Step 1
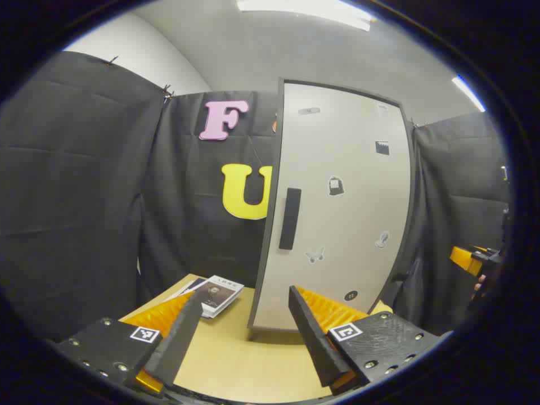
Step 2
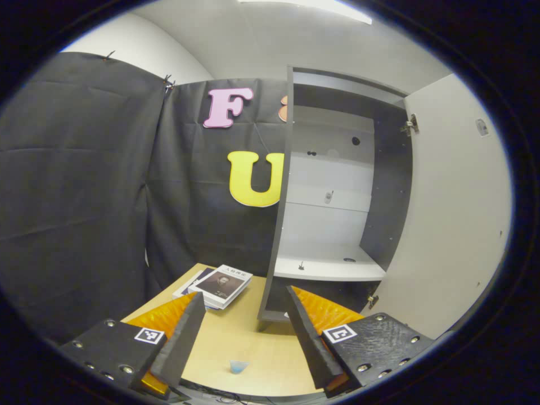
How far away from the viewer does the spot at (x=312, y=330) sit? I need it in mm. 77 mm
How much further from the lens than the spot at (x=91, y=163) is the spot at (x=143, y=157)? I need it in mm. 352 mm
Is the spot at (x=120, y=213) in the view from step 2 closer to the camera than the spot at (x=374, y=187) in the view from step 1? no
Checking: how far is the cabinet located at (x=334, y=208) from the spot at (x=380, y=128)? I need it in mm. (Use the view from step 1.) 310 mm
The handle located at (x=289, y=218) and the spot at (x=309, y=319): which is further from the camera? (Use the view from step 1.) the handle located at (x=289, y=218)
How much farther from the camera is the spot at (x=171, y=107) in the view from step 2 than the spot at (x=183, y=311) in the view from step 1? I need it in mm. 804 mm
